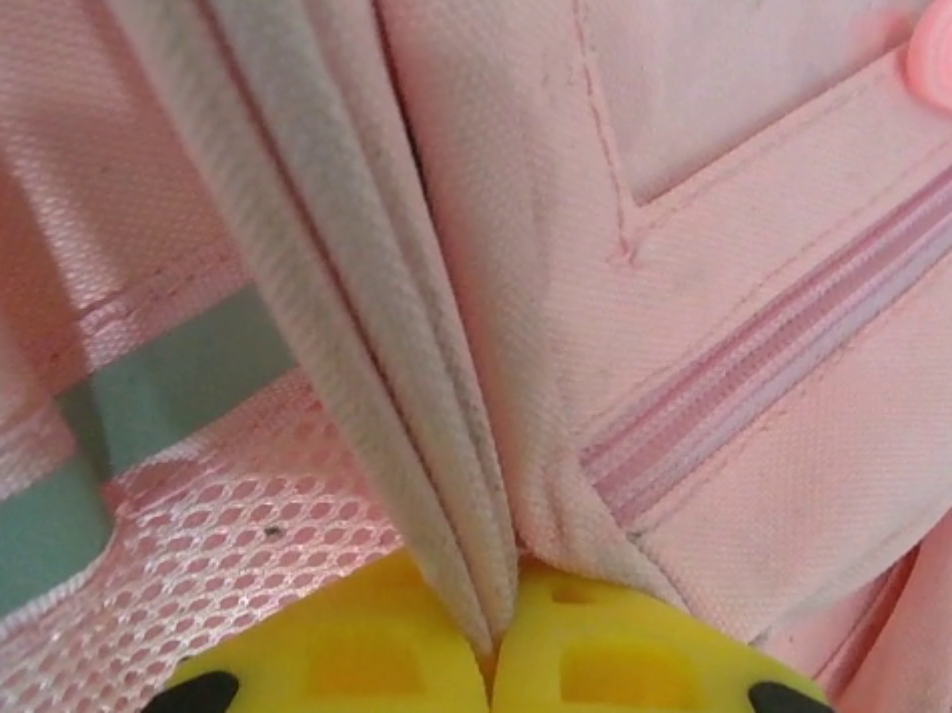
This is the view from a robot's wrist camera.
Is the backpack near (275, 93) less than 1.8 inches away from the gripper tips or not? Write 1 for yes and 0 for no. 0
